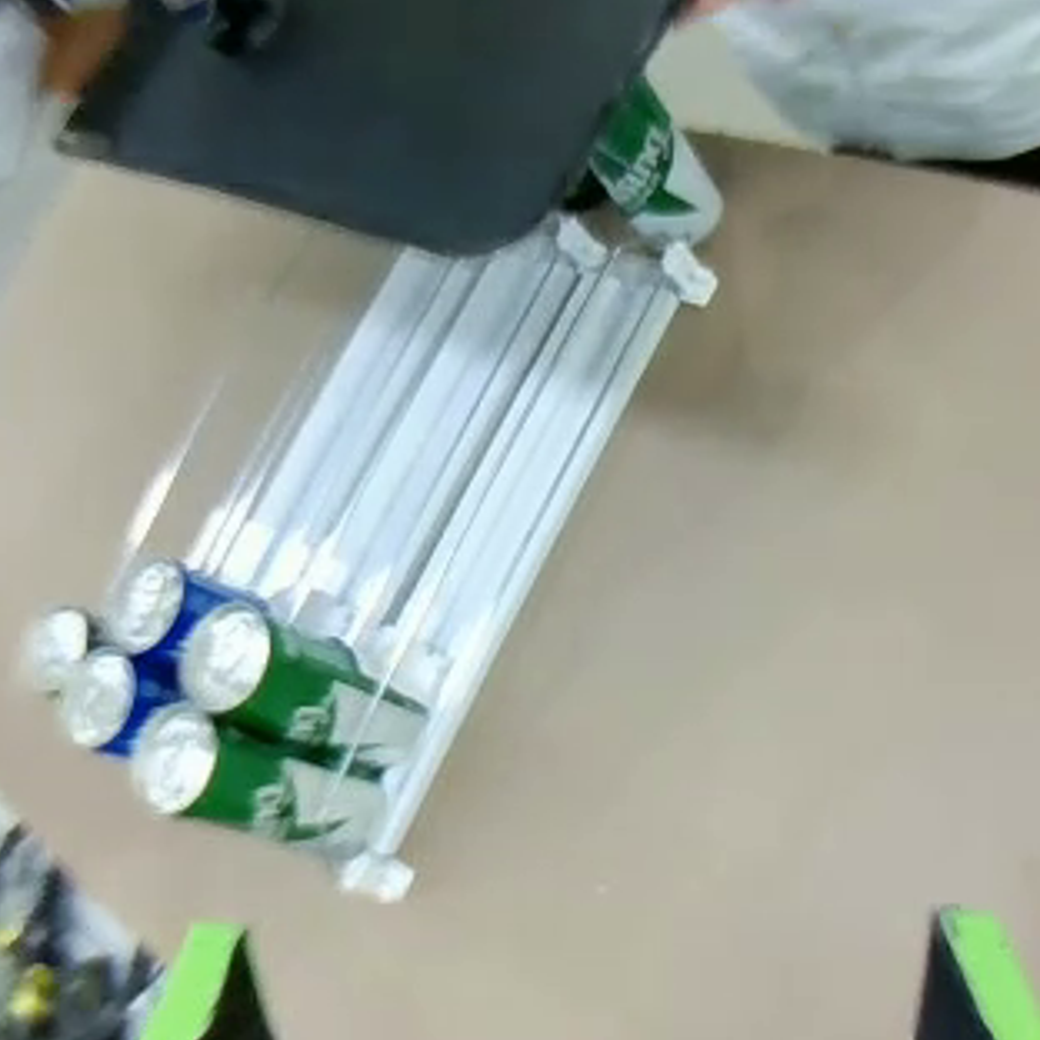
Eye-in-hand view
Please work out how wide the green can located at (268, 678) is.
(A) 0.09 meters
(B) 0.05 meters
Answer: B
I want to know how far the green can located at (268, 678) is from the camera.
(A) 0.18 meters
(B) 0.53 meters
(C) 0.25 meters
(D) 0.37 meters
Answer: B
